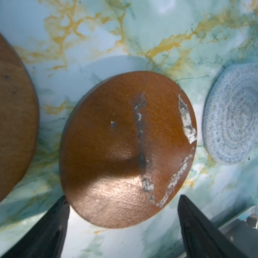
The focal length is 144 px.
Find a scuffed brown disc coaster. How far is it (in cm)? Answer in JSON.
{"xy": [127, 149], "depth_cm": 9.6}
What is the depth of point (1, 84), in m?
0.064
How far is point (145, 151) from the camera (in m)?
0.102
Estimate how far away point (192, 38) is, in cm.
11.7
